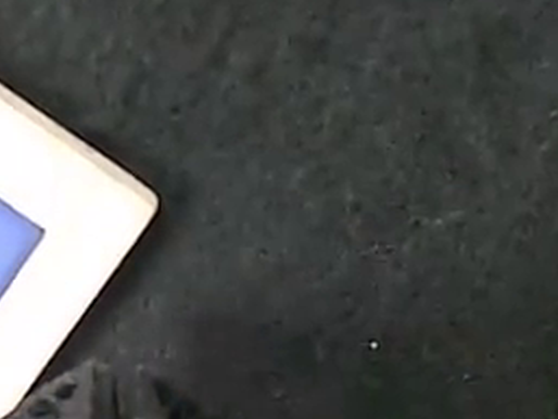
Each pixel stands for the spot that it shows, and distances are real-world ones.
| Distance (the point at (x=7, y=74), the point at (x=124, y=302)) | 3 cm |
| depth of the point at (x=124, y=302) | 13 cm |
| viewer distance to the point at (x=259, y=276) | 13 cm |
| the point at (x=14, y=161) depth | 12 cm |
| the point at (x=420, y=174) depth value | 13 cm |
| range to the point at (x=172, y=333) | 13 cm |
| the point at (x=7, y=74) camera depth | 12 cm |
